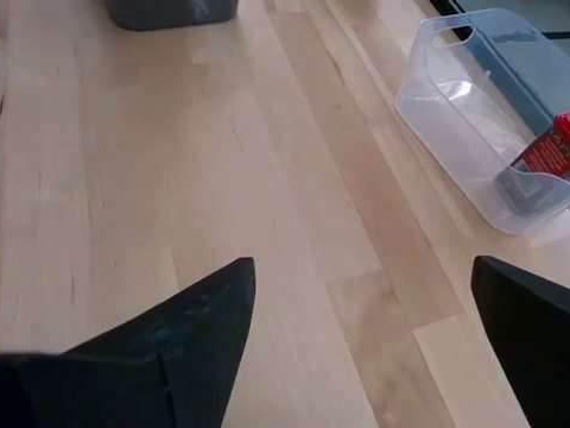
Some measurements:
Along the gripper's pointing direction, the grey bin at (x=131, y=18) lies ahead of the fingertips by 0.296 m.
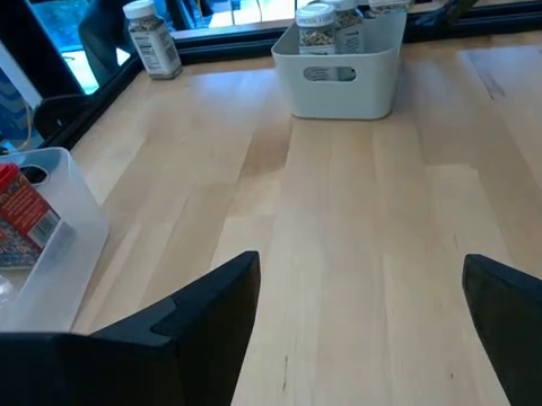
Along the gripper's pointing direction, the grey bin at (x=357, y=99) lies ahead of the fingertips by 0.321 m.
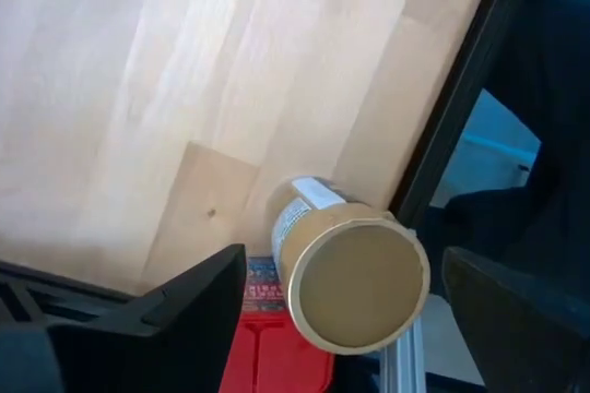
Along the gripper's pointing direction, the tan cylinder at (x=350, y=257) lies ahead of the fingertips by 0.024 m.
